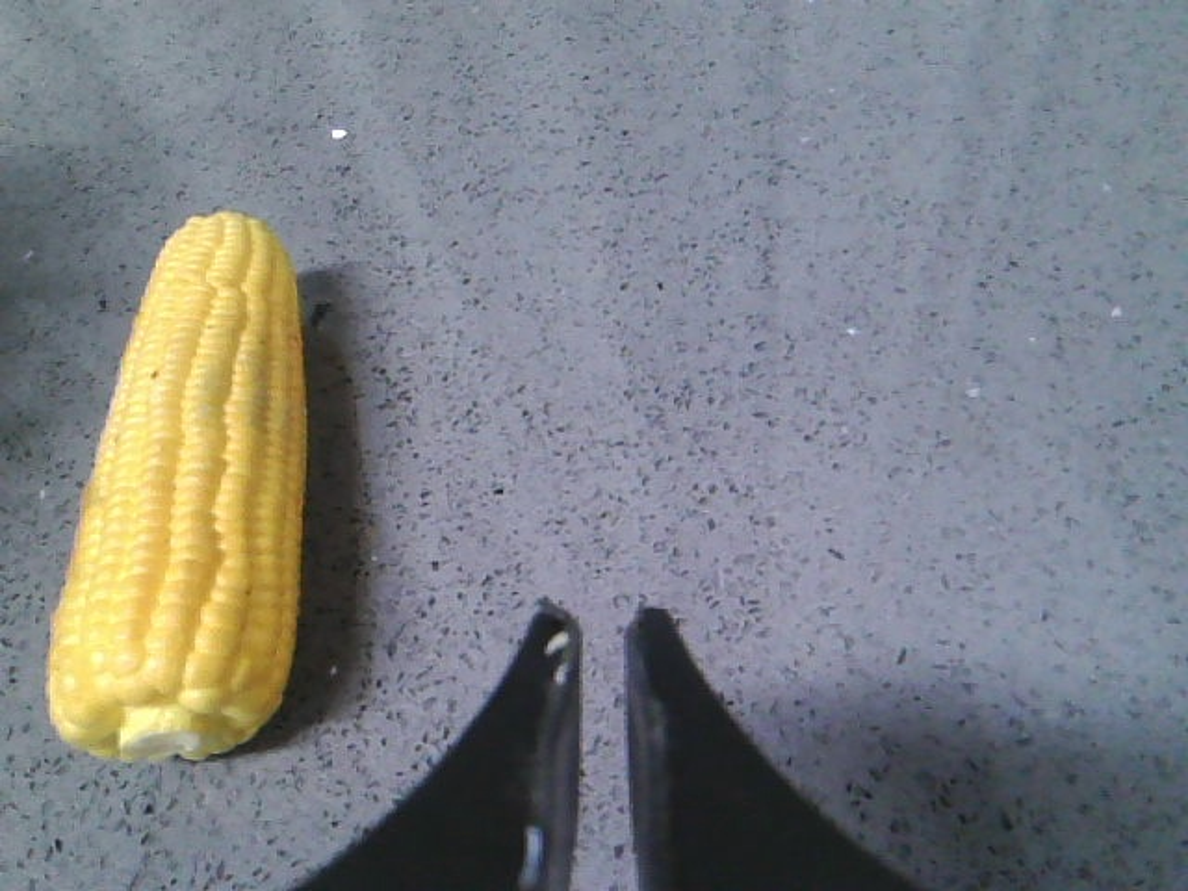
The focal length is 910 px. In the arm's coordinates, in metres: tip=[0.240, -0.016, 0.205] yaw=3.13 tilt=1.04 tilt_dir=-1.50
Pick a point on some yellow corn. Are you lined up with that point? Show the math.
Yellow corn: pixel (175, 620)
Spot straight below the gripper: (669, 855)
Gap right in the image ~ -0.093 m
Gap up in the image ~ 0.038 m
Image right, in the arm's axes = (cos(yaw), sin(yaw)) = (cos(3.13), sin(3.13)) = (-1.000, 0.012)
Image up, in the arm's axes = (-sin(yaw), cos(yaw)) = (-0.012, -1.000)
Move = gap right * image right + gap up * image up = -0.093 * (-1.000, 0.012) + 0.038 * (-0.012, -1.000) = (0.093, -0.039) m
New position = tip + move = (0.240, -0.016) + (0.093, -0.039) = (0.333, -0.055) m
Distance to move = sqrt(0.093**2 + (-0.039)**2) = 0.101 m
Lined up (within 0.02 m)? 0.101 >= 0.02, so no
